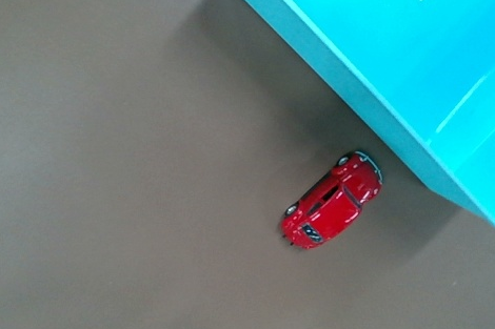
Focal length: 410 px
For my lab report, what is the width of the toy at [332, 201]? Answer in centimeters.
~5.0 centimeters.

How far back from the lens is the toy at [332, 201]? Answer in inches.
~14.8 inches.

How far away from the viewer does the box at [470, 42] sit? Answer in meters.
~0.387 meters.

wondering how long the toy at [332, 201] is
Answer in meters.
~0.112 meters.

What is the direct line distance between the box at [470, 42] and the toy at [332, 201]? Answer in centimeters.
~20.5 centimeters.

